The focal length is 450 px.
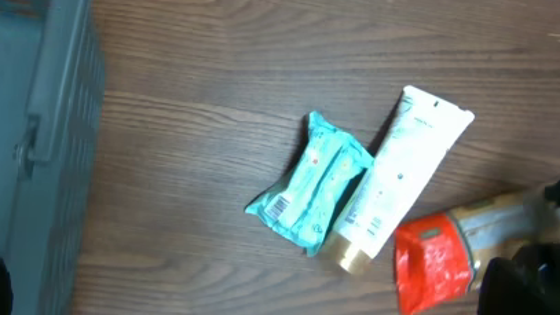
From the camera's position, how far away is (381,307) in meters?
0.491

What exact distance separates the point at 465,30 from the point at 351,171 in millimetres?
227

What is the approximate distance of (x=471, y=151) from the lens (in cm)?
52.1

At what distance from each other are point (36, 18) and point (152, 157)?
183 mm

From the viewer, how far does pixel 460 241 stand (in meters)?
0.470

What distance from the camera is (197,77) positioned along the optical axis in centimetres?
46.8

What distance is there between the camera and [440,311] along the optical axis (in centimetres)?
50.3

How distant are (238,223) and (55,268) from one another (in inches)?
7.85

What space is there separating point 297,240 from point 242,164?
0.095 meters

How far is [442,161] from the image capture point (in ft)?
1.686

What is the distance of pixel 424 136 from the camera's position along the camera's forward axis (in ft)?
1.551

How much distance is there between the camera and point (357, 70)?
0.502 meters

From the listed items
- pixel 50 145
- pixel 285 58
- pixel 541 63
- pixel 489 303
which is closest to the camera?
pixel 489 303

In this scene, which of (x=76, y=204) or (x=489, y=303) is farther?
(x=76, y=204)

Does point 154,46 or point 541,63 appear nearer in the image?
point 154,46

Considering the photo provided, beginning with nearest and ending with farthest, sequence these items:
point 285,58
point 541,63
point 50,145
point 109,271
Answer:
point 50,145 → point 109,271 → point 285,58 → point 541,63

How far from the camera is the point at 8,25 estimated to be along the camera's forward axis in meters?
0.424

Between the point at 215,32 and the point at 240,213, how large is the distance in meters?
0.196

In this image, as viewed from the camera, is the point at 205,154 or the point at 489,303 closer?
the point at 489,303

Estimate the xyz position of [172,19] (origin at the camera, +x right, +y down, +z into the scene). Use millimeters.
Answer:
(-116, -149, 466)

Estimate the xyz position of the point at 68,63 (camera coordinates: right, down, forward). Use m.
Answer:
(-0.093, -0.041, 0.186)

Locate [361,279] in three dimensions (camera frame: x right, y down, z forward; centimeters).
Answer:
(8.3, 12.7, 48.8)

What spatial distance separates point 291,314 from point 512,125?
32.7 centimetres
